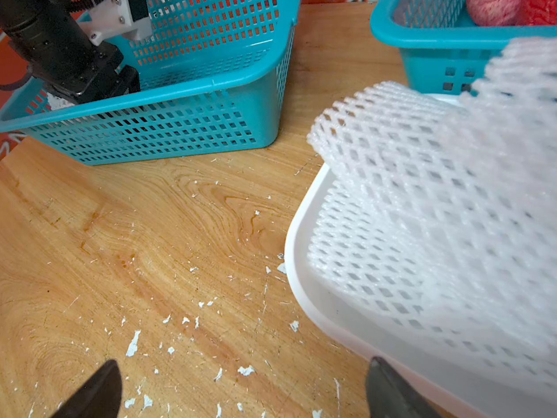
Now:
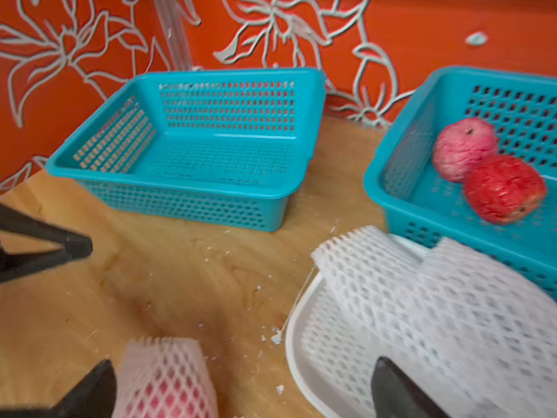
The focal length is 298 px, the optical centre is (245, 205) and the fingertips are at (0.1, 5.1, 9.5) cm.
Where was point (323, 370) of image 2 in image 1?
[343, 290]
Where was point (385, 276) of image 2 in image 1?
[418, 133]
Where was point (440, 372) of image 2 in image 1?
[531, 254]
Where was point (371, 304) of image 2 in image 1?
[401, 177]
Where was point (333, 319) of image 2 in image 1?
[349, 219]
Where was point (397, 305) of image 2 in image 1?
[442, 168]
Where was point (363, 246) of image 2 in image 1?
[379, 105]
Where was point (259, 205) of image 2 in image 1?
[238, 107]
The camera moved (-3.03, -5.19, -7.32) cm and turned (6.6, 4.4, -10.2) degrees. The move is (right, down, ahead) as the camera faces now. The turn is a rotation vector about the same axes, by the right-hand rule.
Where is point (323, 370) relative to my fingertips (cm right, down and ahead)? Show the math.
In image 1: (343, 290)
Lens distortion: small, but non-square pixels can throw off triangulation
Depth by eye ≈ 23.9 cm
Right of the camera ≈ 6.3 cm
Down from the camera ≈ 12.4 cm
Offset = (right, down, depth) − fingertips = (6.3, 12.4, 23.9) − (0.1, 5.1, 9.5) = (6.2, 7.3, 14.4) cm
If I closed now, would that point be between the fingertips? no
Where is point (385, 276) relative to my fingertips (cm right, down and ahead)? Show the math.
In image 1: (418, 133)
Lens distortion: small, but non-square pixels can throw off triangulation
Depth by eye ≈ 22.8 cm
Right of the camera ≈ 10.7 cm
Down from the camera ≈ 5.1 cm
Offset = (right, down, depth) − fingertips = (10.7, 5.1, 22.8) − (0.1, 5.1, 9.5) = (10.6, 0.0, 13.3) cm
If I closed now, would that point be between the fingertips? no
